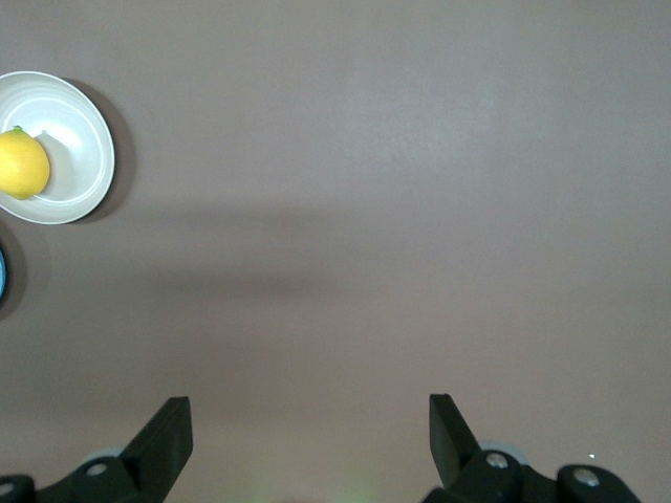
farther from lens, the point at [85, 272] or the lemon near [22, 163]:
the point at [85, 272]
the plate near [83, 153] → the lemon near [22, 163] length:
71 mm
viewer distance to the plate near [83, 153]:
550 mm
